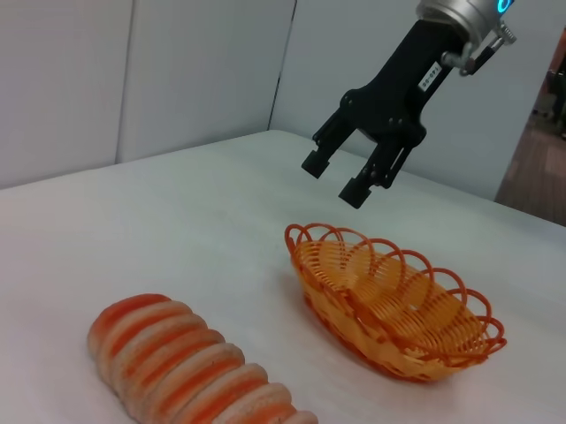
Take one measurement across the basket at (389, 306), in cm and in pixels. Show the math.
Real span ≈ 14.8 cm
Edge pixels: (288, 251), (485, 359)
Span in the image = sqrt((485 - 288)^2 + (359 - 251)^2) = 225 px
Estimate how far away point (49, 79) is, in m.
0.47
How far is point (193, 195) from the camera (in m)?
0.55
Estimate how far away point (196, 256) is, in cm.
43.3
